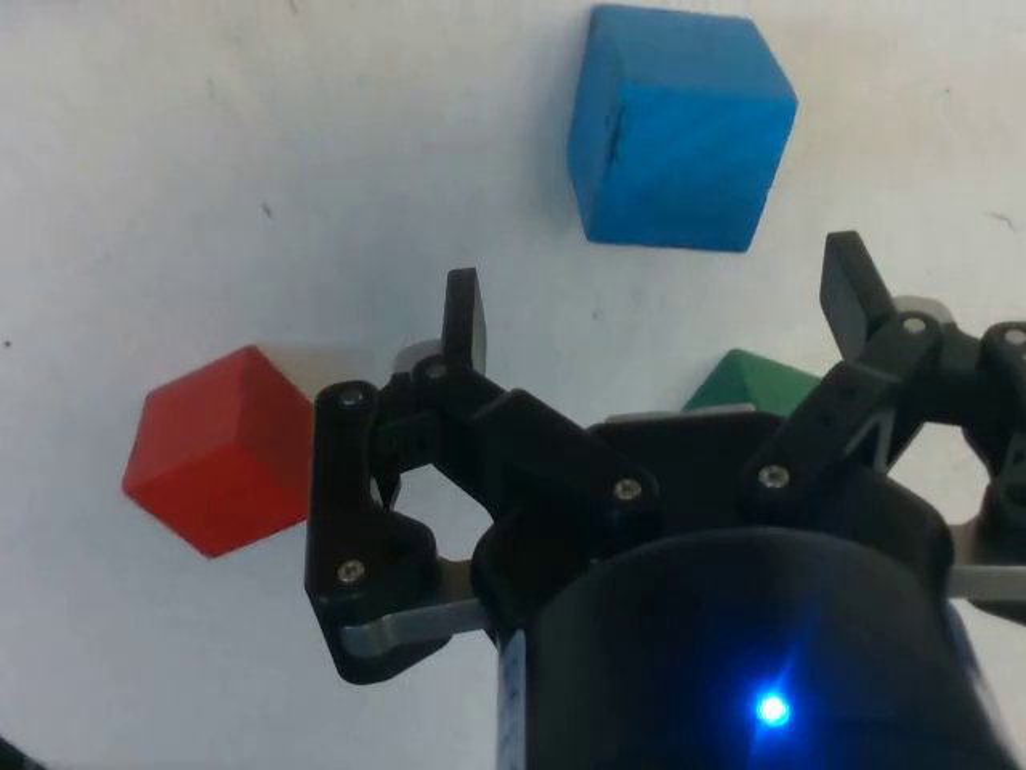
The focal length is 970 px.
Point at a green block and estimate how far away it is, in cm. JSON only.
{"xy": [755, 385], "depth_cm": 36.6}
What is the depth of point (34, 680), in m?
0.512
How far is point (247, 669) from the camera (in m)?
0.519
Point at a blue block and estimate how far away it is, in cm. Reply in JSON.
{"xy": [682, 129], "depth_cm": 25.5}
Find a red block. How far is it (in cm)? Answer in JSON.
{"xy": [222, 449], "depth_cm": 32.8}
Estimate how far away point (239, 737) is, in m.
0.569
